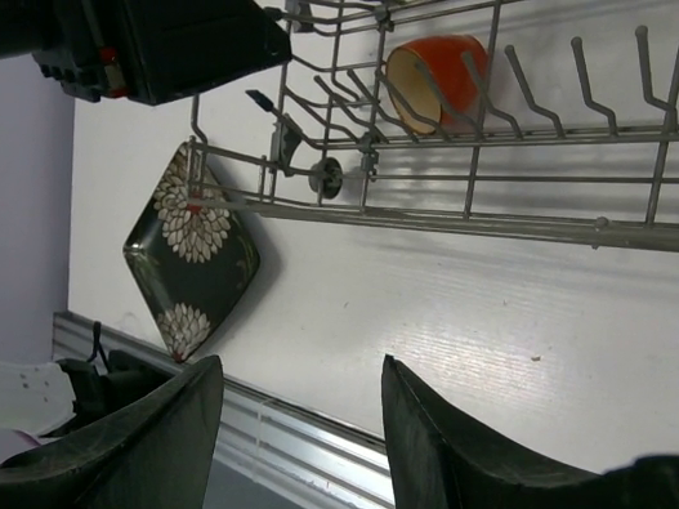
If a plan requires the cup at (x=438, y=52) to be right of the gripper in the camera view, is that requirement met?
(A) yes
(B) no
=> A
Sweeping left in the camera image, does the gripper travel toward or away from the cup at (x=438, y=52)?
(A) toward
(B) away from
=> B
